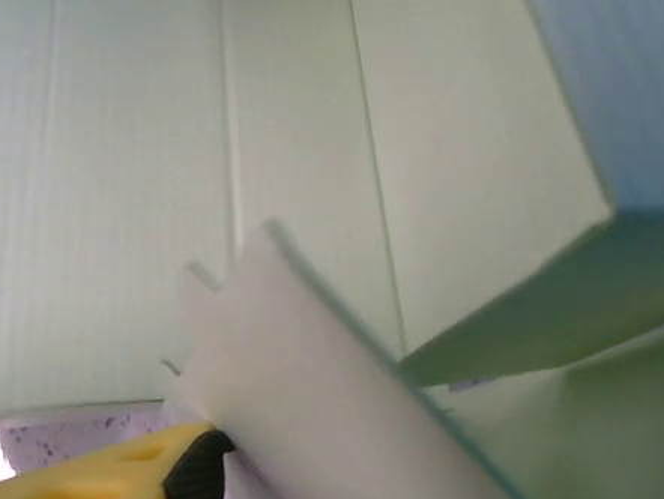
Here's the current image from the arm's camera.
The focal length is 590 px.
Operator: is the raised side wall located at (x=631, y=62) behind pixel (x=307, y=163) depth-wise
Answer yes or no.
Robot: no
Operator: Which object has the greater depth, pixel (x=30, y=143) or pixel (x=30, y=429)?
Robot: pixel (x=30, y=429)
Operator: What distance separates pixel (x=146, y=98) from the camera?
Robot: 0.161 meters
Operator: Of the two, pixel (x=56, y=68) and pixel (x=434, y=105), which is closest to the camera?
Robot: pixel (x=434, y=105)
